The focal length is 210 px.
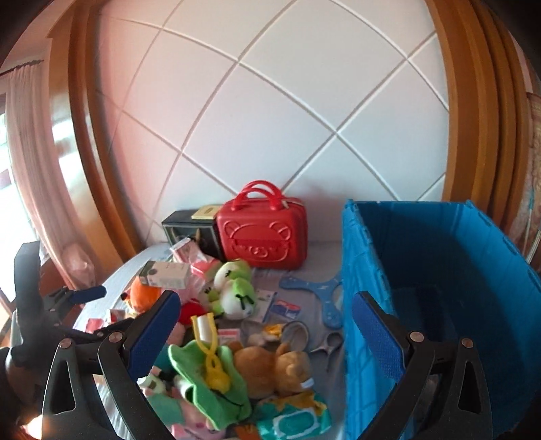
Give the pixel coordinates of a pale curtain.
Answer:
(25,142)

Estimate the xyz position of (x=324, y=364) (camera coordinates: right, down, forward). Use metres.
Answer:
(0.137, 0.316, 0.410)

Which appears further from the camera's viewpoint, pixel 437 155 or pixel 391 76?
pixel 437 155

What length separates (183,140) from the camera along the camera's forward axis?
28.67 inches

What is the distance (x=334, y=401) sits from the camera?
32.0 centimetres

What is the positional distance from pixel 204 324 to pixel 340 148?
67.5cm

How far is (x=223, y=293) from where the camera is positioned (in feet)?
1.817

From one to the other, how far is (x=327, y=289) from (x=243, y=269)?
271 millimetres

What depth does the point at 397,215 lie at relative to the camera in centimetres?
45.7

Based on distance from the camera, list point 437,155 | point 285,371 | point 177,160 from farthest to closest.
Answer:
point 177,160 → point 437,155 → point 285,371

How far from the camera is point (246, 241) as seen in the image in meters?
0.688

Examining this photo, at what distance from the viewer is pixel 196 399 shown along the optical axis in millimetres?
247

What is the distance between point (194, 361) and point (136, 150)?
89.4cm

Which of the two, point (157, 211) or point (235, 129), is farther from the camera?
point (157, 211)

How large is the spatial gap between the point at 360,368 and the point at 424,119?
2.559ft

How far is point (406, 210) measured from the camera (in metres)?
0.445

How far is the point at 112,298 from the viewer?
681mm

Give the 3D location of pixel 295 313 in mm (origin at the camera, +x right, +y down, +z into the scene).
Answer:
(78, 225, 532)

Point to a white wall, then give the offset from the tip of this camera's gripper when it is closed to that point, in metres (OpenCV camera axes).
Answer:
(271, 112), offset (0.015, -0.438, 0.497)
